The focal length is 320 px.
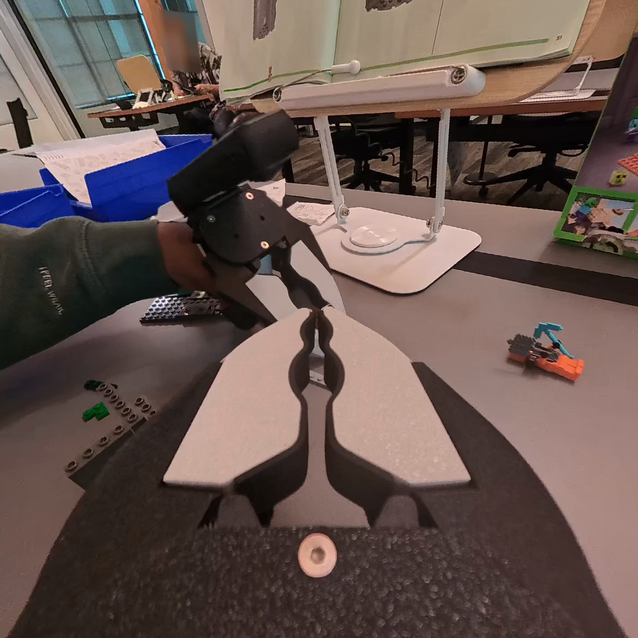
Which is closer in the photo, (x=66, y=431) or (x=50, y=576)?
(x=50, y=576)

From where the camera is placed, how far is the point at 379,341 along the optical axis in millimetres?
105

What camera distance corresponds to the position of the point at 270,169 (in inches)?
7.20

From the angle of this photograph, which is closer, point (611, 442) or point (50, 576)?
point (50, 576)

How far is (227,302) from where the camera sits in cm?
26.0

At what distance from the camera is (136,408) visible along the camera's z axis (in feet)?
0.584

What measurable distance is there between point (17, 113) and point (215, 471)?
389.6 cm

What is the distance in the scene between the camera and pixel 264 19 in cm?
35.3

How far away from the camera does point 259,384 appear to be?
0.285 ft

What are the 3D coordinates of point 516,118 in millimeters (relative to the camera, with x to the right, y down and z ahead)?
(865, -875, 1440)

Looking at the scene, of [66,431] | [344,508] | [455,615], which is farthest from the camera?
[66,431]

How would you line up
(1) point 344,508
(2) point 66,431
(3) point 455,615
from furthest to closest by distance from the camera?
(2) point 66,431 > (1) point 344,508 > (3) point 455,615

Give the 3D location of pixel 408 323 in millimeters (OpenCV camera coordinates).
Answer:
(83, 5, 295)

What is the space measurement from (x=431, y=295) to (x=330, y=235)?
188 millimetres

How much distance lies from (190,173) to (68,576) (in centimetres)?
22.0

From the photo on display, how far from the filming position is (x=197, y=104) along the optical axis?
3.307 metres

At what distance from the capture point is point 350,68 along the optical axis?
12.03 inches

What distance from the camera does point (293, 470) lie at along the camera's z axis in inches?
2.75

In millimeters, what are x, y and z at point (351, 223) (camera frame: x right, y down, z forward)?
(48, -141, 477)

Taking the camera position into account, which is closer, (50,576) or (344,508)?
(50,576)

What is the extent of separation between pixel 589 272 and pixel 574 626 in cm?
37.0

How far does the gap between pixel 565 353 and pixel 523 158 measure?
334.5 centimetres

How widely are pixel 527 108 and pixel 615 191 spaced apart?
119.8 centimetres
